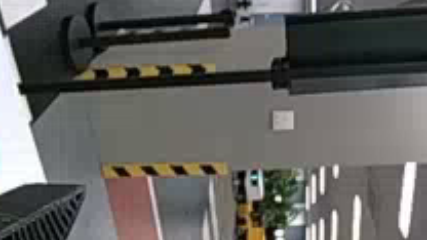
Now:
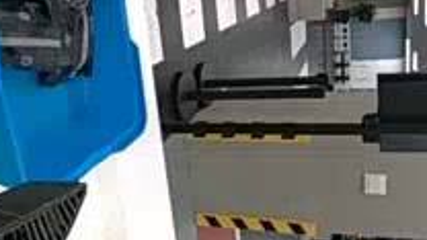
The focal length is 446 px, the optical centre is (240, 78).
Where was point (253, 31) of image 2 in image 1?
out of view
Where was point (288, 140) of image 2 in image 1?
[194, 83]
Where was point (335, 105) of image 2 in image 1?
[241, 43]
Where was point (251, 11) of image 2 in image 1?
out of view
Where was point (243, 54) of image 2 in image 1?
out of view
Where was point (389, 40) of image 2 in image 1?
out of view
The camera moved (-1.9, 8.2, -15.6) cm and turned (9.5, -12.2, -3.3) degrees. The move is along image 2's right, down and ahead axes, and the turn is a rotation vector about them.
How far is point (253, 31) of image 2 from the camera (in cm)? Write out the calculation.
Same point in image 1: out of view, so can't triangulate
Depth by eye ≈ 466.9 cm
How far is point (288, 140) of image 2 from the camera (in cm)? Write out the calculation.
Same point in image 1: (194, 83)
Lens distortion: small
With the camera's turn undone = (194, 83) rotated by (-9.5, 12.2, 3.3) degrees = (287, 158)
Shift in y = 158 − 140 = 18 px
Pixels from centre = 158 − 78 = 80 px
Depth = (focal length × move down − pixels from centre × move ahead) ÷ shift = (446 × 8.2 − 80 × (-15.6)) ÷ 18 = (3657.2 − (-1248)) ÷ 18 = 4905.2 ÷ 18 = 272.5 cm
